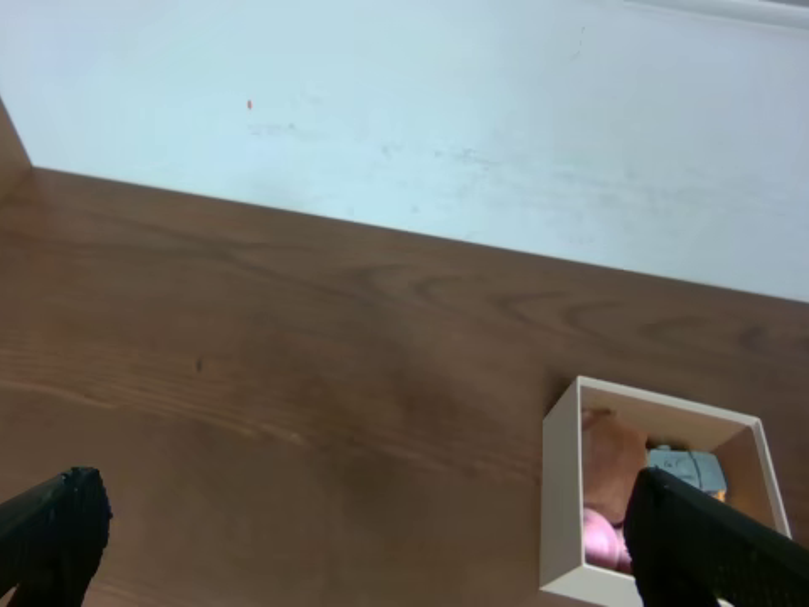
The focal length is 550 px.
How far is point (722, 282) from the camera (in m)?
0.781
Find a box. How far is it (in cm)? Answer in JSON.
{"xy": [718, 430], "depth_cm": 56.0}
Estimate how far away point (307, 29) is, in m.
0.582
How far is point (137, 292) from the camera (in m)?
0.700
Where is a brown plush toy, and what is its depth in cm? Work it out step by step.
Position in the image: (614, 440)
Edge pixels: (614, 412), (614, 523)
Size in the image = 523 − 412 = 111 px
Physical size ≈ 10.6 cm
Depth = focal length × physical size / size in the image = 550 × 10.6 / 111 = 52.5 cm
